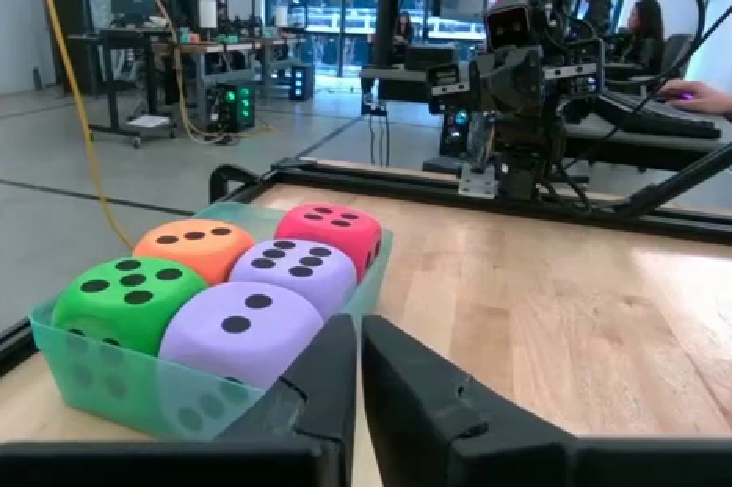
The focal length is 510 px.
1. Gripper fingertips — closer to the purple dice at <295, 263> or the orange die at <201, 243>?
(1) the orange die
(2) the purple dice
2
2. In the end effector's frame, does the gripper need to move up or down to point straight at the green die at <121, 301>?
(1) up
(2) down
2
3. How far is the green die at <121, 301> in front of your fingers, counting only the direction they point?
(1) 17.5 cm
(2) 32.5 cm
1
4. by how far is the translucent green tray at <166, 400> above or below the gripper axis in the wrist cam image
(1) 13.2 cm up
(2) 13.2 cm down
2
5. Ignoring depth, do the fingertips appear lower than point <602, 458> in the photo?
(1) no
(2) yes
1
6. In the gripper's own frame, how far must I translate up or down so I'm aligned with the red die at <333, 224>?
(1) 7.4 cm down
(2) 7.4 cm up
1
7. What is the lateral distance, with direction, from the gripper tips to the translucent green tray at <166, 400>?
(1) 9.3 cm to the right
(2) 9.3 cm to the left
2
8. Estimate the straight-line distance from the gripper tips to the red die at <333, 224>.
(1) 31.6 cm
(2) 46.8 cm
1
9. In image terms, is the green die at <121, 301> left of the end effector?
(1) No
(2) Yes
2
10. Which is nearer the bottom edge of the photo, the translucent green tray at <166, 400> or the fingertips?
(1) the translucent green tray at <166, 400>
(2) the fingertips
1
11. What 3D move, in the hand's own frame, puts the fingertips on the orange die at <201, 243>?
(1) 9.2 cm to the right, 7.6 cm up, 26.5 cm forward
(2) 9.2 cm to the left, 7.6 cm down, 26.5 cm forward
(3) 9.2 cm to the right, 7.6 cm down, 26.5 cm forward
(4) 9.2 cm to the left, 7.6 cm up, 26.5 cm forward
2
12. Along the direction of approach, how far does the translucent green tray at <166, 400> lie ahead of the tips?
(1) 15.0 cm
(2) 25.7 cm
1
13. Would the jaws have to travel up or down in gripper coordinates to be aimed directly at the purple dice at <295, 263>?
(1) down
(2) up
1
